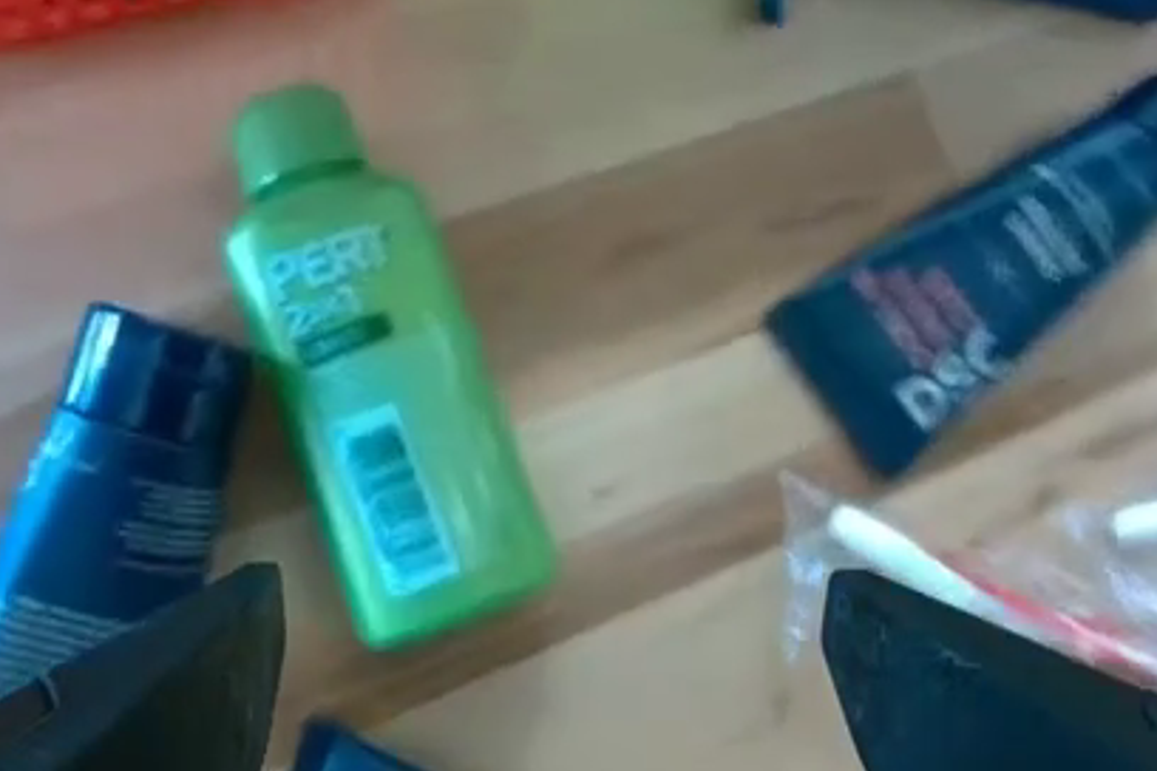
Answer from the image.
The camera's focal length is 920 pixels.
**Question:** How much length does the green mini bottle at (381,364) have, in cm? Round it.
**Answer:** 10 cm, roughly.

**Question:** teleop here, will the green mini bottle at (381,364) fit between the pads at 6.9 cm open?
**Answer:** Yes

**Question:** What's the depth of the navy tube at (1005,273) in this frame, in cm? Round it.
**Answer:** Its depth is about 19 cm.

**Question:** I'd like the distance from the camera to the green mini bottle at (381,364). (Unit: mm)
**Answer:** Close to 152 mm.

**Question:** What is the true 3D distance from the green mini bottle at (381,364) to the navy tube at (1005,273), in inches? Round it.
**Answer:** Roughly 5 in in a straight line.

